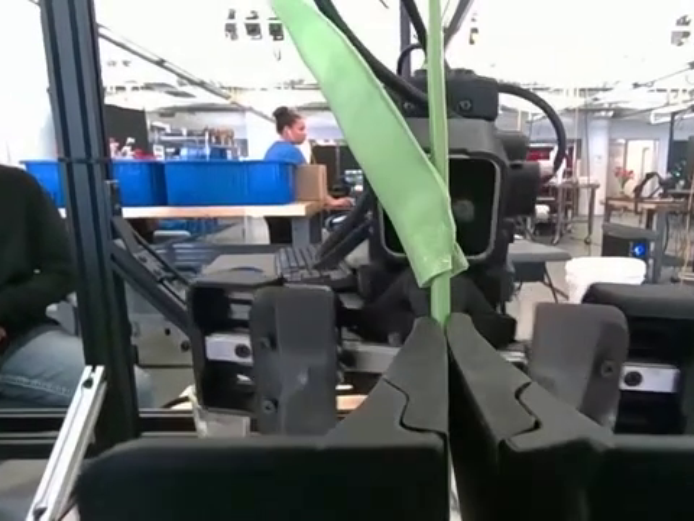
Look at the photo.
Does the surface at (18, 54) sit beyond the 20 feet mark from the camera? Return a boolean.
False
Can you tell me which is farther away, the surface at (674, 395) or the surface at (2, 135)?
The surface at (2, 135)
is the surface at (240, 64) closer than 8.6 feet to the camera
Return a boolean.
False
Tell me whether the surface at (301, 311) is closer to the camera than the surface at (625, 138). Return a boolean.
True
Would the surface at (678, 339) be more than 1 foot from the camera in this shot? Return a boolean.
False
